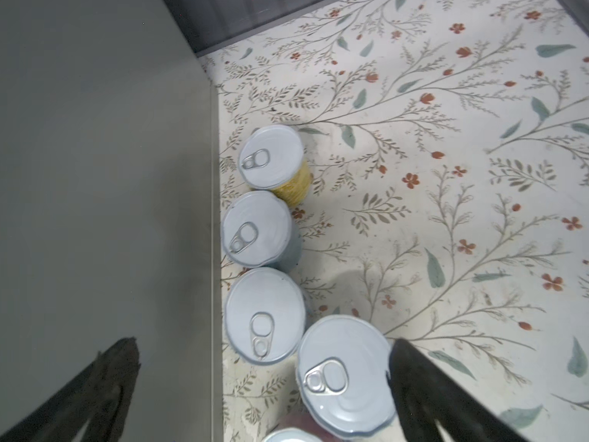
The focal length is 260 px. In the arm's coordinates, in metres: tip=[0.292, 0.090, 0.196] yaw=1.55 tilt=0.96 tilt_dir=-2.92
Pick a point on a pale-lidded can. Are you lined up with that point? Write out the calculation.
Pale-lidded can: at (272, 163)
Where the gripper would land if it went straight down: (312, 345)
Offset right in the picture ≈ -0.026 m
Offset up in the picture ≈ 0.164 m
Picture right, in the arm's axes = (cos(yaw), sin(yaw)) = (cos(1.55), sin(1.55)) = (0.021, 1.000)
Picture up, in the arm's axes = (-sin(yaw), cos(yaw)) = (-1.000, 0.021)
Move = offset right × picture right + offset up × picture up = -0.026 × (0.021, 1.000) + 0.164 × (-1.000, 0.021) = (-0.165, -0.023) m
New position = tip + move = (0.292, 0.090) + (-0.165, -0.023) = (0.127, 0.067) m
Distance to move = √((-0.165)² + (-0.023)²) = 0.167 m
Lined up (within 0.02 m)? 0.167 ≥ 0.02, so no
